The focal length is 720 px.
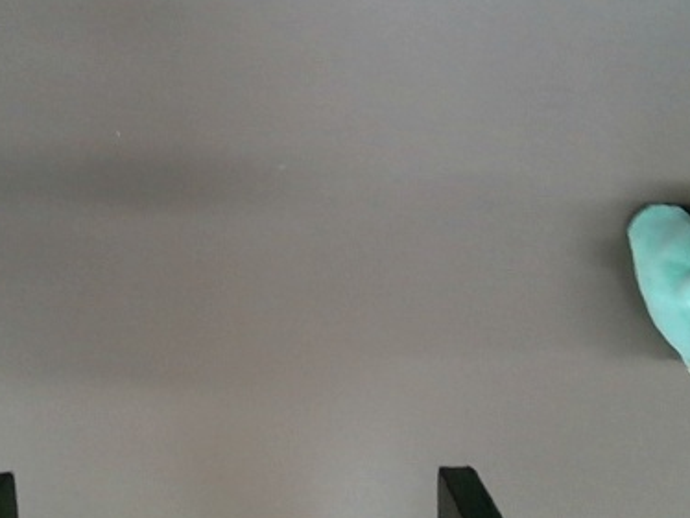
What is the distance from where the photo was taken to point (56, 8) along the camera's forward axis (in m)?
0.41

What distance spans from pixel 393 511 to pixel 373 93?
1.147 feet

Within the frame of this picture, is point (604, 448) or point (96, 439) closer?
point (96, 439)

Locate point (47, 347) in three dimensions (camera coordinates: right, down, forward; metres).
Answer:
(-0.221, 0.066, 0.515)

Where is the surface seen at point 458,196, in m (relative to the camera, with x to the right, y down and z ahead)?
(0.075, -0.043, 0.489)

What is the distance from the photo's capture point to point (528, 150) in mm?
479

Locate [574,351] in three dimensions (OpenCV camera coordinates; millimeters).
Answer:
(168, 68, 550)

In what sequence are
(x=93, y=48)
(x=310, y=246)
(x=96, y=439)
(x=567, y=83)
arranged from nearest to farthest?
(x=93, y=48), (x=567, y=83), (x=310, y=246), (x=96, y=439)

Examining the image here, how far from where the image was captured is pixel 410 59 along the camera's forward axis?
0.45 m

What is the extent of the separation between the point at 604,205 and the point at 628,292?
72 mm

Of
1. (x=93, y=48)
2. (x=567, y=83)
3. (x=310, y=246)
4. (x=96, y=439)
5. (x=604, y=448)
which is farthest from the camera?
(x=604, y=448)

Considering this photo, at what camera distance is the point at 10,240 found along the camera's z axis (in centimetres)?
47.7

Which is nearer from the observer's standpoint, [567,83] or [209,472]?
[567,83]

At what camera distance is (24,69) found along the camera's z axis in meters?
0.43

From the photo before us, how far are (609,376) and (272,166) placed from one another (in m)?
0.30

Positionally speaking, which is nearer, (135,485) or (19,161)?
(19,161)

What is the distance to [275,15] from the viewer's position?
428 millimetres

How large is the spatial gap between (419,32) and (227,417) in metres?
0.32

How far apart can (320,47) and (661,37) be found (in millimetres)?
212

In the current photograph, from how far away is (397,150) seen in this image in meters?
0.47

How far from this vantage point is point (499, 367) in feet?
1.81

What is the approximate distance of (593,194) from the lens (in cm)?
49.6

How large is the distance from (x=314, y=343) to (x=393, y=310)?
63mm
